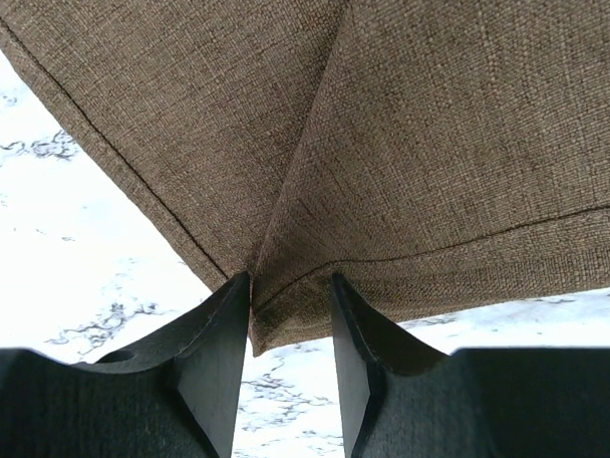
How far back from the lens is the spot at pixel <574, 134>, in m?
0.096 m
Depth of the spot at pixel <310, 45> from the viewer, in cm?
10.0 cm
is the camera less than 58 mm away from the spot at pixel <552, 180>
Nope
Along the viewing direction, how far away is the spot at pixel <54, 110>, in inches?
5.0 in
